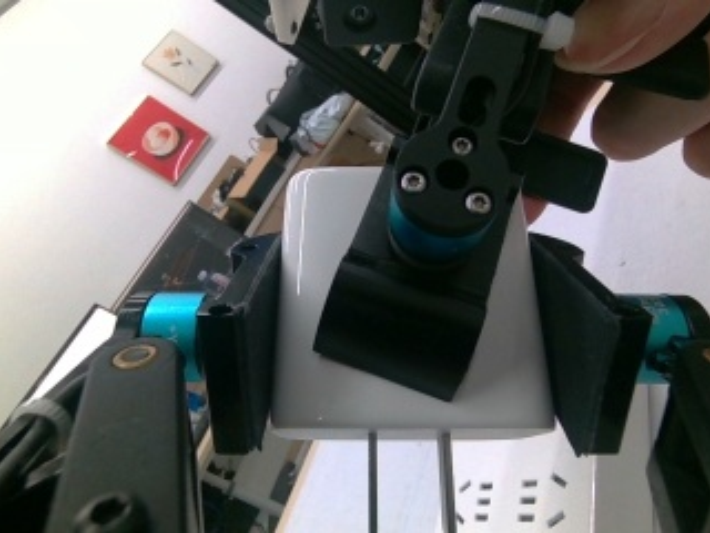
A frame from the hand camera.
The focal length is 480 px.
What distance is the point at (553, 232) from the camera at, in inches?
13.1
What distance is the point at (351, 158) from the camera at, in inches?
117.2
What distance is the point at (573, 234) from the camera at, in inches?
12.2
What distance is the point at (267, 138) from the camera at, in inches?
136.5
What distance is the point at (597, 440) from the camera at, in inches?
2.8
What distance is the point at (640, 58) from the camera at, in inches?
4.1
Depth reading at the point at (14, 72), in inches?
117.6
